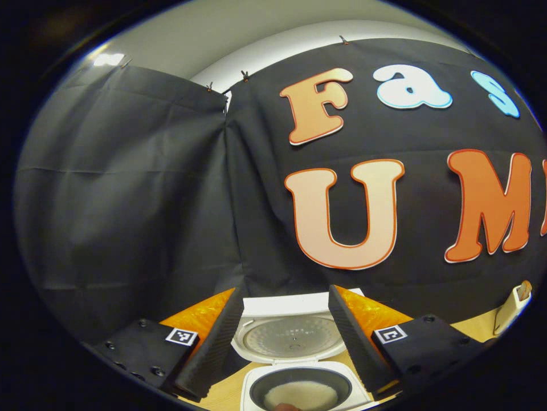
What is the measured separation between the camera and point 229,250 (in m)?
0.646

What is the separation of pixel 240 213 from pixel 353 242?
1.410ft

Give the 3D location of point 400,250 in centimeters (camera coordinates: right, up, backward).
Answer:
(29.5, -11.8, -33.7)

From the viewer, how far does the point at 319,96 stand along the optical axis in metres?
0.474

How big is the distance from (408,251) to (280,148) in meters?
0.505

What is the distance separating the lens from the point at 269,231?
2.093ft

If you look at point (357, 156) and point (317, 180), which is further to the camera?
point (317, 180)

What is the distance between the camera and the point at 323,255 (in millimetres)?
470

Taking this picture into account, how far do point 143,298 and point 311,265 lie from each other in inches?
21.40

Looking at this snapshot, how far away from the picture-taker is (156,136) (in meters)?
0.533

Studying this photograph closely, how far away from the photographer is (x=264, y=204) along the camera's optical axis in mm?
665

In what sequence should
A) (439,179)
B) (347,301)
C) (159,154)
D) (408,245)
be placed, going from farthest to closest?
(159,154), (408,245), (439,179), (347,301)

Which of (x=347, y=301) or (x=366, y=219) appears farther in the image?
(x=366, y=219)

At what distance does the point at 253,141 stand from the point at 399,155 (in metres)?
0.520

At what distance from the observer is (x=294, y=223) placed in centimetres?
54.5

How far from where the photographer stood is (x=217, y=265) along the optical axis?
1.974 ft

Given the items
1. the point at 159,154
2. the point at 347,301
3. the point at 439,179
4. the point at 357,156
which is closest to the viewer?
the point at 347,301

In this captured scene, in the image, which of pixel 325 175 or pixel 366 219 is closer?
pixel 366 219

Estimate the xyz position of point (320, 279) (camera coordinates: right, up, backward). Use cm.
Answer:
(13.9, -25.2, -49.4)

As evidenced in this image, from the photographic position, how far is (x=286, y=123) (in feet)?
1.816

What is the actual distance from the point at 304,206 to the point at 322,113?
320 millimetres

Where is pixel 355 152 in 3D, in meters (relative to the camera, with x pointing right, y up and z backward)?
(0.199, 0.148, -0.396)
